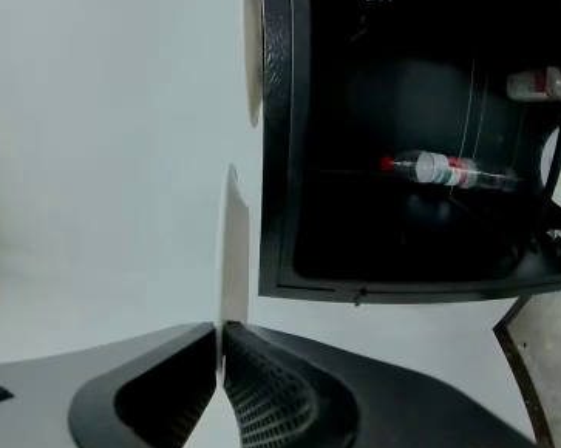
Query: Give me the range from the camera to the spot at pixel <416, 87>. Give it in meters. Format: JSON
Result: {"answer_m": 0.42}
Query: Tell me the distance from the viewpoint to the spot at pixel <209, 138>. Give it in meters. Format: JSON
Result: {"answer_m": 0.51}
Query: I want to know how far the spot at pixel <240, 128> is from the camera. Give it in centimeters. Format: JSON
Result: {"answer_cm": 50}
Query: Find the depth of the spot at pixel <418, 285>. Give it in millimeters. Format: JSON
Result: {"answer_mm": 247}
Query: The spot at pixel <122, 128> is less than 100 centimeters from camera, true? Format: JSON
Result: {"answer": true}
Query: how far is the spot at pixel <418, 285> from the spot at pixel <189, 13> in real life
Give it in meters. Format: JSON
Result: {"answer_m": 0.61}
